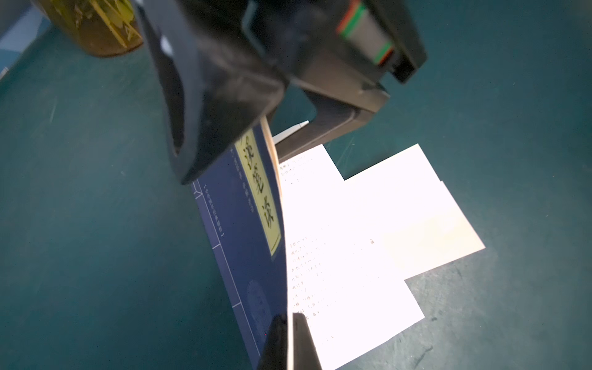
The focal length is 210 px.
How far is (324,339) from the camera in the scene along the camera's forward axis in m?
0.156

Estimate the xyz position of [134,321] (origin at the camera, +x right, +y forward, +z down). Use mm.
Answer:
(-134, 174, 102)

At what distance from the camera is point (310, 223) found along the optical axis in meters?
0.180

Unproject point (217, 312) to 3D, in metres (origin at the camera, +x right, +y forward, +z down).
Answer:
(-0.062, 0.169, 0.093)

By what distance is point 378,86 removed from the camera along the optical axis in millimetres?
86

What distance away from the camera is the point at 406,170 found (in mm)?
184

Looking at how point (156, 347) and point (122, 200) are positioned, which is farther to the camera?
point (122, 200)

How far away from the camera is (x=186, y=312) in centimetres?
17.1

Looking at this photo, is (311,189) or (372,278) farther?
(311,189)

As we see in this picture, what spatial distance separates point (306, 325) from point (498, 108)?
0.806ft

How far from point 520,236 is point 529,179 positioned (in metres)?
0.047

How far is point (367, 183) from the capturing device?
0.184 metres

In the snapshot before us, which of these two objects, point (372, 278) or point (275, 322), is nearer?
point (275, 322)

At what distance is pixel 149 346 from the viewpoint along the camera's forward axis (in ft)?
0.550

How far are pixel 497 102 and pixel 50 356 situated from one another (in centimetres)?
44.9

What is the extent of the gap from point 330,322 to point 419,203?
11.7cm

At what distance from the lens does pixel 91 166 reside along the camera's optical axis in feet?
0.713
